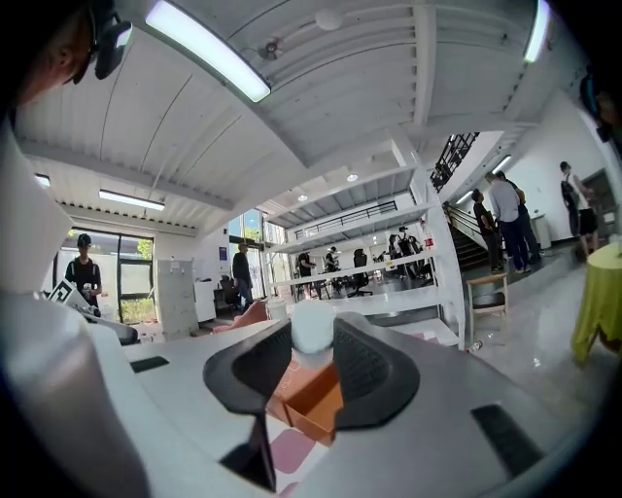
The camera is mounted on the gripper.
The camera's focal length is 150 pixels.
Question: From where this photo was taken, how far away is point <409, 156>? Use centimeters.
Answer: approximately 157 cm

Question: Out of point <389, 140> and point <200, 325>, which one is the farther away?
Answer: point <200, 325>

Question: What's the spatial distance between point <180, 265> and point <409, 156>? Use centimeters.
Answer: approximately 523 cm

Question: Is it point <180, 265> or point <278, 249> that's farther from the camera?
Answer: point <180, 265>

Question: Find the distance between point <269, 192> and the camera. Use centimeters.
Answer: approximately 274 cm

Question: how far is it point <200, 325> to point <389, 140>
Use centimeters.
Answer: approximately 570 cm

